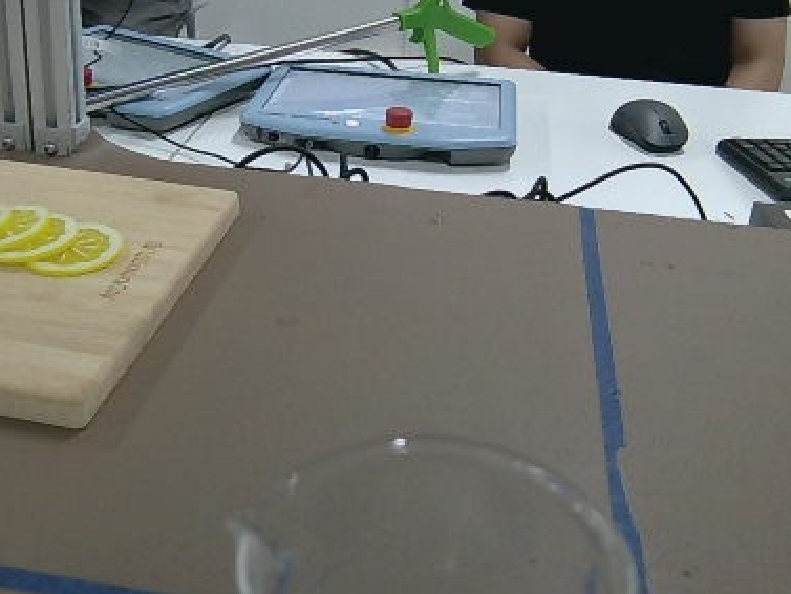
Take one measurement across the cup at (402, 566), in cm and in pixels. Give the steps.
Real size ≈ 15.2 cm
Edges: (236, 566), (634, 566)
Size in the image = 634 - 236 = 398 px
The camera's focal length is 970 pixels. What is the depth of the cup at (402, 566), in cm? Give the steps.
Depth = focal length · real size / size in the image = 970 · 15.2 / 398 = 37.0 cm
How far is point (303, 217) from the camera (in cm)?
65.1
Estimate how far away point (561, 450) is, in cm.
44.4
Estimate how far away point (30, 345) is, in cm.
46.9
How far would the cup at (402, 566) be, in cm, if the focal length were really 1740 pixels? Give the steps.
Depth = focal length · real size / size in the image = 1740 · 15.2 / 398 = 66.5 cm
